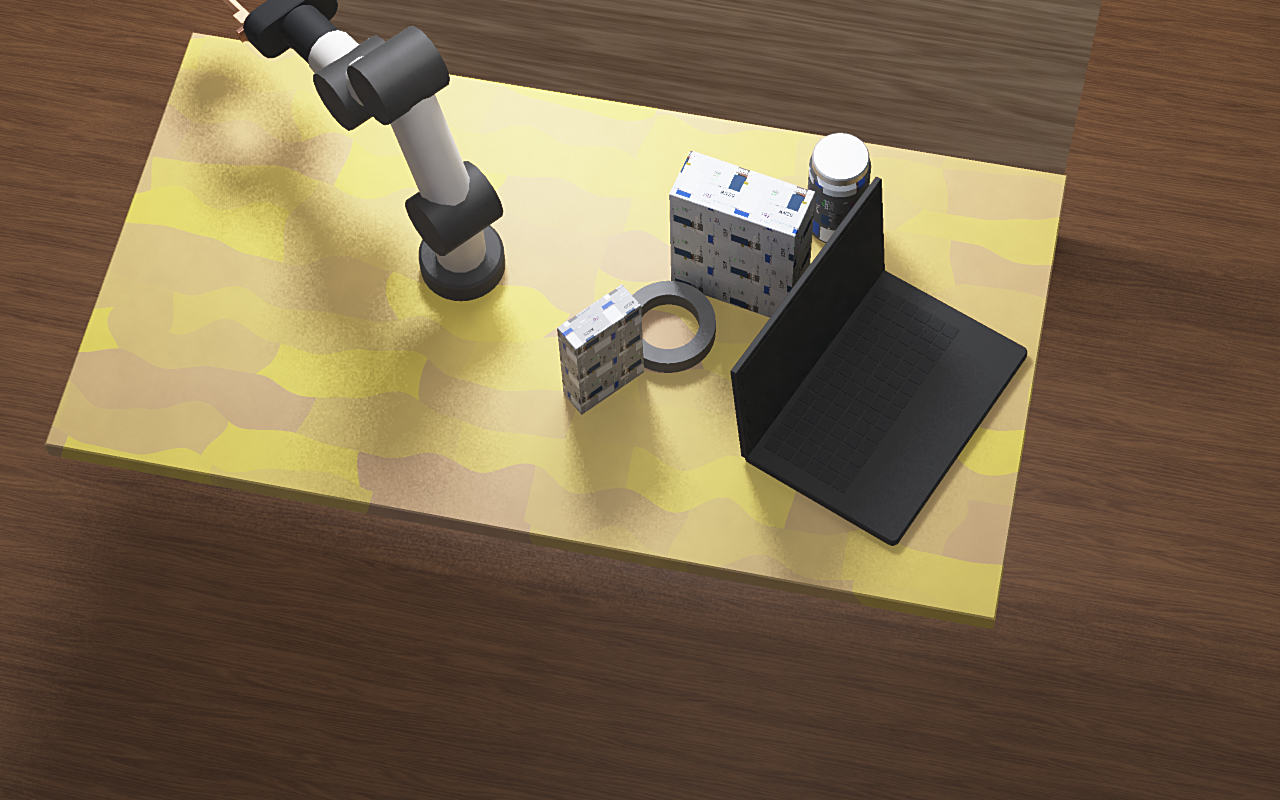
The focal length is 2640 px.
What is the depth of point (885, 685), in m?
3.727
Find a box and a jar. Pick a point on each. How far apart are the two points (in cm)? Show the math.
Box: at (738, 233), depth ≈ 306.8 cm
Jar: at (837, 180), depth ≈ 312.8 cm
Offset across the image ≈ 13.7 cm
Depth offset = 312.8 − 306.8 = 6.0 cm
Total distance = √(offset across the image² + depth offset²) = √(13.7² + 6.0²) = 15.0 cm
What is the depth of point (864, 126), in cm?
389.5
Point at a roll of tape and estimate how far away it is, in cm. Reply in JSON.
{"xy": [691, 304], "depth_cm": 319.5}
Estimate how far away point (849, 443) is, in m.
3.110
